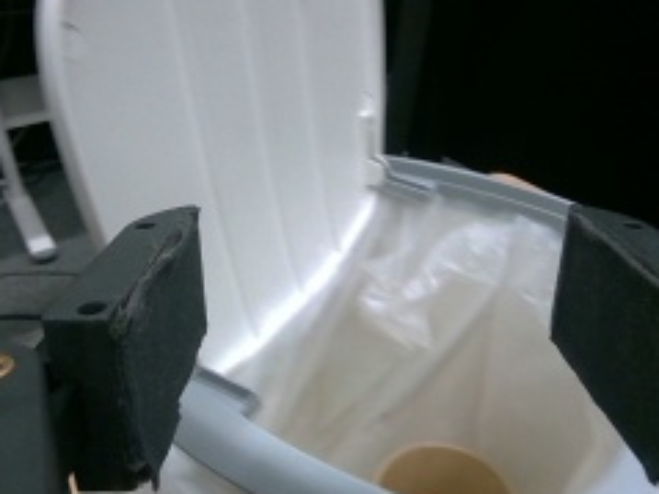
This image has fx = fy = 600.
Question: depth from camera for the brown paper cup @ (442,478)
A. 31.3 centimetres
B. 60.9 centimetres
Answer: A

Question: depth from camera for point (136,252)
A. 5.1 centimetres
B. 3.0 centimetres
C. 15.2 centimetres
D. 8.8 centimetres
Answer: D

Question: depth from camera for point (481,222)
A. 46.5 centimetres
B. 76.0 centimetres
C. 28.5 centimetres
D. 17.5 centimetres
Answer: C

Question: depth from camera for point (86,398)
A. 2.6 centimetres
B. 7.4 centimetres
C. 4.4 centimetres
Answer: B

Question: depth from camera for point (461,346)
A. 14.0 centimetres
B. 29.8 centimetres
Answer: B

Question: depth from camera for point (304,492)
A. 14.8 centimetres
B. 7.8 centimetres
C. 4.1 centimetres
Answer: A

